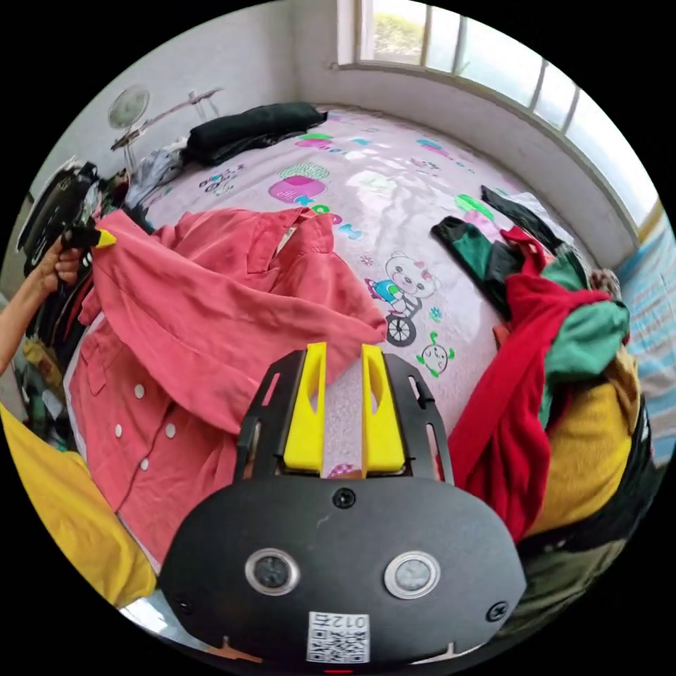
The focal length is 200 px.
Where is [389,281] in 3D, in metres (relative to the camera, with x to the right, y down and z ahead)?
(0.095, -0.112, 0.336)

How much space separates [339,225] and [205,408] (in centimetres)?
40.8

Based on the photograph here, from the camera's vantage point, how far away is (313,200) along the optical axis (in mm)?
406

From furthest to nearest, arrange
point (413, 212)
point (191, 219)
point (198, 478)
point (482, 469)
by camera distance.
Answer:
point (413, 212) → point (191, 219) → point (198, 478) → point (482, 469)

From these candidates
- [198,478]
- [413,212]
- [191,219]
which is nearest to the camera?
[198,478]

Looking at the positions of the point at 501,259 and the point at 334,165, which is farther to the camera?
the point at 334,165

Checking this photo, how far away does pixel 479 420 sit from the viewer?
17.6 cm

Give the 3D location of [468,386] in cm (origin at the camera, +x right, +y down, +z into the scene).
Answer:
(21.9, 7.0, 28.2)

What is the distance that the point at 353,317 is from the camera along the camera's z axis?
0.256 metres

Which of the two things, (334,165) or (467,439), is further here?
(334,165)

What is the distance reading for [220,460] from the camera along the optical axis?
217 mm

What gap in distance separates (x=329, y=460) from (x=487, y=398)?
0.721ft

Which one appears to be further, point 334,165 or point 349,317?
point 334,165

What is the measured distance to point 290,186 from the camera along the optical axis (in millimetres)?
427

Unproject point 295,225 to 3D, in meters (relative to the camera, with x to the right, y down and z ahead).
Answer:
(-0.085, -0.242, 0.359)

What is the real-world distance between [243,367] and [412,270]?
336 millimetres

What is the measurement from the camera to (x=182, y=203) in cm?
43.3

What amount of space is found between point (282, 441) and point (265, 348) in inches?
8.44

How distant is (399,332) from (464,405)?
0.163 meters

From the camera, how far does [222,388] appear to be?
8.90 inches

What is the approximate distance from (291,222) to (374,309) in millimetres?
250

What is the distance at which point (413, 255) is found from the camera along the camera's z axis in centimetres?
35.8

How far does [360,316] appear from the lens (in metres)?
0.270
